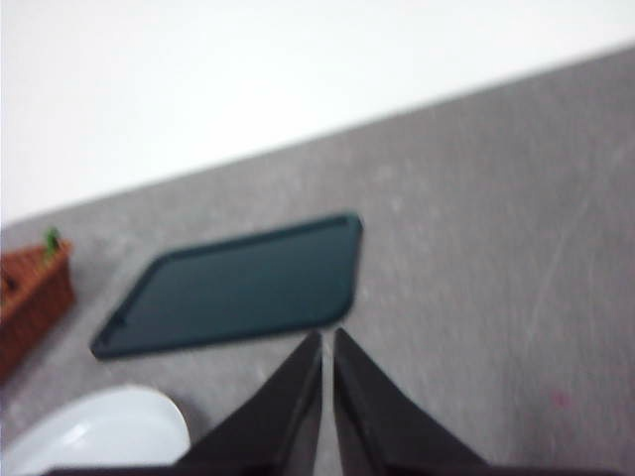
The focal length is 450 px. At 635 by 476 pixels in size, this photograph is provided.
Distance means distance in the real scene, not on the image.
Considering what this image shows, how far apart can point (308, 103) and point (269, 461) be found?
27.08 inches

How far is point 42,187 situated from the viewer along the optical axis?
2.807 feet

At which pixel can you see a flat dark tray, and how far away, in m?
(237, 283), 0.453 m

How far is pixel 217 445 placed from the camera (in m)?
0.071

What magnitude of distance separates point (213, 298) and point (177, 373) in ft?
0.286

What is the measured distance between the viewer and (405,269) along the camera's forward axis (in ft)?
1.276

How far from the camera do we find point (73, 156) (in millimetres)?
810

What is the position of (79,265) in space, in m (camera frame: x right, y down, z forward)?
(-0.345, 0.040, 0.633)

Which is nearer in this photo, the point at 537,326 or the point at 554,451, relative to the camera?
the point at 554,451

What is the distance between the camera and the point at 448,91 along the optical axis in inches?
26.63

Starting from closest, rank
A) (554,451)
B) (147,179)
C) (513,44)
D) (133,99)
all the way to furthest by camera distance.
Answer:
1. (554,451)
2. (513,44)
3. (133,99)
4. (147,179)

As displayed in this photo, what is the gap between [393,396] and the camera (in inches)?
3.38

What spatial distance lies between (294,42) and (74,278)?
1.486ft

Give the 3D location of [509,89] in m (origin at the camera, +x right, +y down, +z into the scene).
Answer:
(0.260, -0.208, 0.634)

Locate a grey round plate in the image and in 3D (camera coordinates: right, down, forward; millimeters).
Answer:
[94,431], at (-177, 150, 345)

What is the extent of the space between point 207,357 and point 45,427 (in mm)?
131

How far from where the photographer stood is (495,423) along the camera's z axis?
0.253 m

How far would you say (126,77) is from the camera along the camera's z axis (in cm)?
72.0

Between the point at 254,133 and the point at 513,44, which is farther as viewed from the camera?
the point at 254,133
